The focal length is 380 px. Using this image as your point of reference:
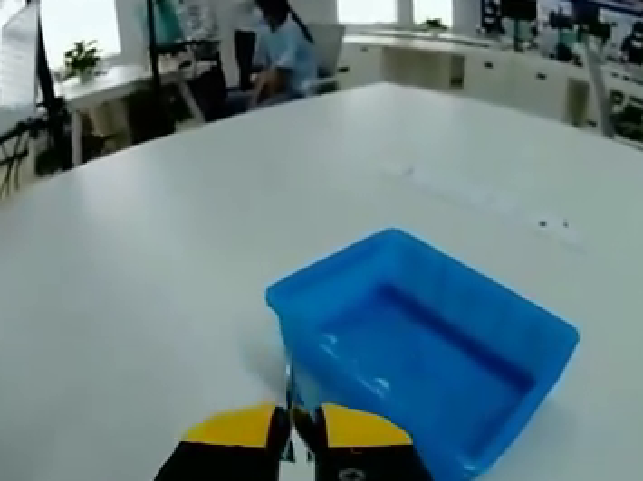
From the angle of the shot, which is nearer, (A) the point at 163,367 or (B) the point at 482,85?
(A) the point at 163,367

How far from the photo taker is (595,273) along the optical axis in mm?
318

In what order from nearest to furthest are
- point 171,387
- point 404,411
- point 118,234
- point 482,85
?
1. point 404,411
2. point 171,387
3. point 118,234
4. point 482,85

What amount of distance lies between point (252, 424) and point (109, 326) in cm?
25.2

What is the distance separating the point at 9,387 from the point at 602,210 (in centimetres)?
68.2

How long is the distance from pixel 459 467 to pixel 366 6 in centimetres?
573.4

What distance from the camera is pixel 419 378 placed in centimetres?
23.9

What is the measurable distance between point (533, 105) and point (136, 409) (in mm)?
2574

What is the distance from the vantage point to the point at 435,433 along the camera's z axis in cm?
15.9

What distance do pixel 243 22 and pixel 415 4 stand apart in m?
4.229

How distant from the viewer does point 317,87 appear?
2051 millimetres

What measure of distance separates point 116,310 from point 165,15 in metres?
1.619

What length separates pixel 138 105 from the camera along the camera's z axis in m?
2.357

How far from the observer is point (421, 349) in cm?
25.9

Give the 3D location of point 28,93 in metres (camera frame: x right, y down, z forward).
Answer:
(-0.561, -0.278, 0.538)

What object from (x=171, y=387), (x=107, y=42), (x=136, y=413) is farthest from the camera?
(x=107, y=42)

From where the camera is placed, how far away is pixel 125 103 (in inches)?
94.62

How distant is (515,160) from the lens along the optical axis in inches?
22.53

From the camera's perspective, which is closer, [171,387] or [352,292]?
[171,387]

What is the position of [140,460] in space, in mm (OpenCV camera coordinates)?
(-106, 136, 186)

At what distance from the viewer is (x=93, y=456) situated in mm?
181

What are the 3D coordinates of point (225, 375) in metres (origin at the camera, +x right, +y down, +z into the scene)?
(-0.065, 0.094, 0.248)
